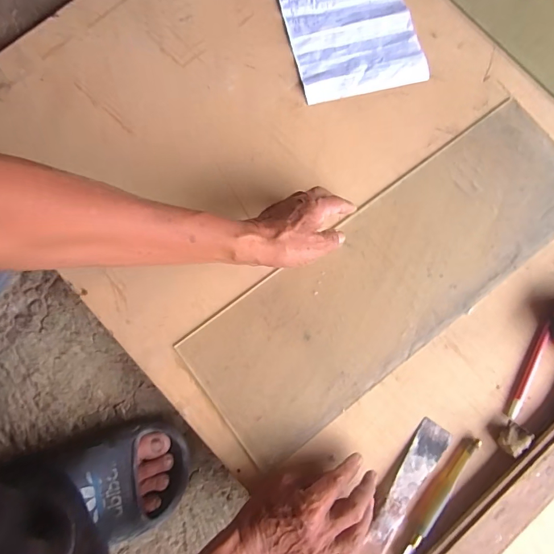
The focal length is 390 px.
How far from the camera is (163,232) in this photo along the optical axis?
0.339 m

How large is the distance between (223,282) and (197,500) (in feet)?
0.900

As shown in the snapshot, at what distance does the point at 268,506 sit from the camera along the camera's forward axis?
38.9cm

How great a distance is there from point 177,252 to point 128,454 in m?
0.259

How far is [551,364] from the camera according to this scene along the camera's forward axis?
0.455 meters

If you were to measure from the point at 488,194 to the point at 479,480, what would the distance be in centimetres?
35.2

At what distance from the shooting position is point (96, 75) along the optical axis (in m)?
0.555

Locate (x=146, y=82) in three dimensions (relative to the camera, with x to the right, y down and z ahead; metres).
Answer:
(-0.176, -0.265, 0.550)

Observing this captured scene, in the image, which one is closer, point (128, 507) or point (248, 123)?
point (128, 507)

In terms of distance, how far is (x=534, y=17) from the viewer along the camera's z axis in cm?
53.9

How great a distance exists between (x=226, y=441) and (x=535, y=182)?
0.512 m

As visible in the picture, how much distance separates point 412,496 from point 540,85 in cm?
57.0

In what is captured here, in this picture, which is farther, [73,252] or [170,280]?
[170,280]

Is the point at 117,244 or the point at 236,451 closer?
the point at 117,244

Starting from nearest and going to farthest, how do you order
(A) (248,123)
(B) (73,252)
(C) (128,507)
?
(B) (73,252) → (C) (128,507) → (A) (248,123)

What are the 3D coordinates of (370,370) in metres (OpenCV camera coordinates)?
(0.114, 0.114, 0.463)

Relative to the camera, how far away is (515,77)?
1.735 ft

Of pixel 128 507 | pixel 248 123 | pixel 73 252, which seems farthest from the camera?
pixel 248 123

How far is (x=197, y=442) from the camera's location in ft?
1.659

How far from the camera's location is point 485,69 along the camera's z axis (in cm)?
53.2

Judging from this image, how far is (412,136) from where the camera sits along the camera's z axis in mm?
520

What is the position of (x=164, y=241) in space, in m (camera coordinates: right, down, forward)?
(-0.095, -0.030, 0.343)

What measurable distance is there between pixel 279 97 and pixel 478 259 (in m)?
0.342
